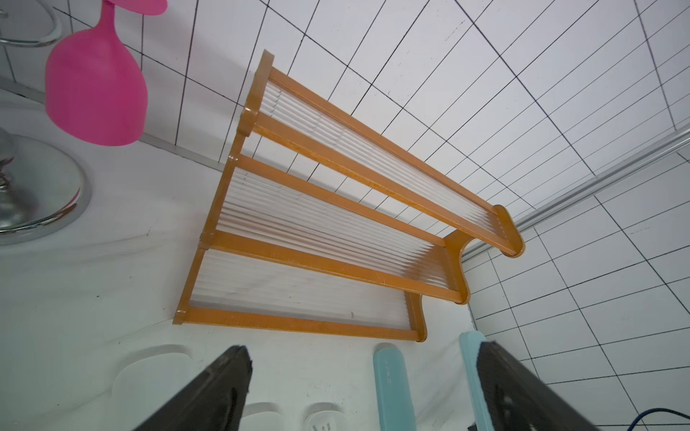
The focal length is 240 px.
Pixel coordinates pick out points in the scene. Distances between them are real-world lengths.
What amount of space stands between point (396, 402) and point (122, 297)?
0.488m

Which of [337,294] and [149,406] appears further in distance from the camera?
[337,294]

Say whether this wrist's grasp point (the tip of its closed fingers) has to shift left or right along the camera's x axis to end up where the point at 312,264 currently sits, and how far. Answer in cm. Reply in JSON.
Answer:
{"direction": "left", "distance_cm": 5.8}

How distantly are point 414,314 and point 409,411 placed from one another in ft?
0.605

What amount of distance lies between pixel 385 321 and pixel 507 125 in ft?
1.595

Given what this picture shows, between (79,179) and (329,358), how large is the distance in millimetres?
461

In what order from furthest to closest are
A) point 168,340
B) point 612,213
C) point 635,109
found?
1. point 612,213
2. point 635,109
3. point 168,340

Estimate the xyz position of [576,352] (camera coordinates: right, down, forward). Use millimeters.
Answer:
(551, 318, 600)

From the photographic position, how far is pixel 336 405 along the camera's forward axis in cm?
41.2

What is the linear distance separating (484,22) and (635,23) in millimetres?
265

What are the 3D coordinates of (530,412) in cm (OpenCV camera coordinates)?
(5.1, 5.4, 7.0)

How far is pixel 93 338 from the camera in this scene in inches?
11.26

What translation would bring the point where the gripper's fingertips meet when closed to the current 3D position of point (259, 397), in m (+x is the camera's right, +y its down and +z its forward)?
(-0.139, 0.198, 0.258)

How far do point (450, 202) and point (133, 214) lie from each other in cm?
49.6

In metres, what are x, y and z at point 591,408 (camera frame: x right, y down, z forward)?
(0.545, 0.415, 0.554)

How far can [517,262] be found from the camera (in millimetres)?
761

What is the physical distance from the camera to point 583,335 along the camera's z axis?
1.962 ft

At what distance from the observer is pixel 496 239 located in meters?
0.429

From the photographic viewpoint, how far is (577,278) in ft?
2.093

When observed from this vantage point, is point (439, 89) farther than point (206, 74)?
Yes

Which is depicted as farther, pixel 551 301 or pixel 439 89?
pixel 551 301

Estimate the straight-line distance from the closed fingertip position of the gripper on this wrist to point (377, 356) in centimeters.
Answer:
45.6

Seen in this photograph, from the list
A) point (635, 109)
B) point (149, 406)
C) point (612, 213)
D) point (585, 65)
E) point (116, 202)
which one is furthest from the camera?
point (612, 213)

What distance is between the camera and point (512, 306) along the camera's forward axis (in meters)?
0.738

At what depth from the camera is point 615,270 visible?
58.8cm

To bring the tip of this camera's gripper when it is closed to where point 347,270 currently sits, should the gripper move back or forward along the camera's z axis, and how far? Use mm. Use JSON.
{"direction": "forward", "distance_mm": 269}

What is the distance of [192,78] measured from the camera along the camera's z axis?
399mm
